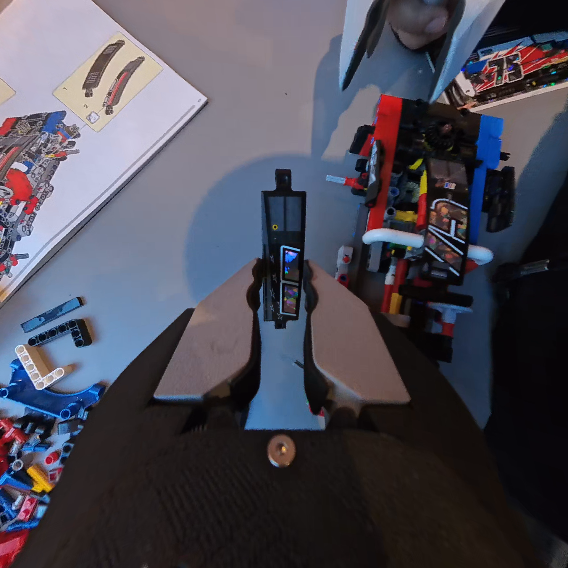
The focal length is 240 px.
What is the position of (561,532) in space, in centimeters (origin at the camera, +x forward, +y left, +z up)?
(18.8, -21.8, -19.5)

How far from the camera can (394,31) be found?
0.228 m

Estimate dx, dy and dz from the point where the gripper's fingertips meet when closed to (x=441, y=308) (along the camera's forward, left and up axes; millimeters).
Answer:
(-1, -100, -31)

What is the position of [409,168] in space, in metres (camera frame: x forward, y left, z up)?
(0.176, -0.092, 0.085)

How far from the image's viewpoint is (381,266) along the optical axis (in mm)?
195

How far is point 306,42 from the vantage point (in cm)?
22.6

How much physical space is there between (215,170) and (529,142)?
28.8 centimetres

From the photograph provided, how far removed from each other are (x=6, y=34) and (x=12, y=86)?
2.04 inches

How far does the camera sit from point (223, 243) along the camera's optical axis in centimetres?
20.6

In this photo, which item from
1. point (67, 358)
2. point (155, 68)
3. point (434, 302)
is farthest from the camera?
point (155, 68)

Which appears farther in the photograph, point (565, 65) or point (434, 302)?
point (565, 65)

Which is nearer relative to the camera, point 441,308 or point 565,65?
point 441,308

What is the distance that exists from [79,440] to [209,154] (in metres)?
0.221

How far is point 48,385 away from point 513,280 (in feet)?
1.254

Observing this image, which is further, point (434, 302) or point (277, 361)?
point (277, 361)

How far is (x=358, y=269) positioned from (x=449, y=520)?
17.9 centimetres

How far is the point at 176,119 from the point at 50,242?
150mm

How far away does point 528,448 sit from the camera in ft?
0.626

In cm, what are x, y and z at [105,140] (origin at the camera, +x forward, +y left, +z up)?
(21.0, 15.8, 12.6)

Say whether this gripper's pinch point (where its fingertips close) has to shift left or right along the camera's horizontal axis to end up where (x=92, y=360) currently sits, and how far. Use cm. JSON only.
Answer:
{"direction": "left", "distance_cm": 15.5}

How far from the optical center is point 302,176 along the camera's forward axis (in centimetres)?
21.3

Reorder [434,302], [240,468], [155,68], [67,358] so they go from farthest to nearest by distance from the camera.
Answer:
[155,68] > [67,358] > [434,302] > [240,468]

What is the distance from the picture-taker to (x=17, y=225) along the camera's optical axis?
0.649ft

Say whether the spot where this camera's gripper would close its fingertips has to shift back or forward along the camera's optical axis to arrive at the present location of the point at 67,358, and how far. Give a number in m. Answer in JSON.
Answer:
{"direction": "forward", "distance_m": 0.040}

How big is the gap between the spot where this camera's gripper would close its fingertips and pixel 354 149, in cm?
12.4

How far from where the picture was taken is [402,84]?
0.733ft

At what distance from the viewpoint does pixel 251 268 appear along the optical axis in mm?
120
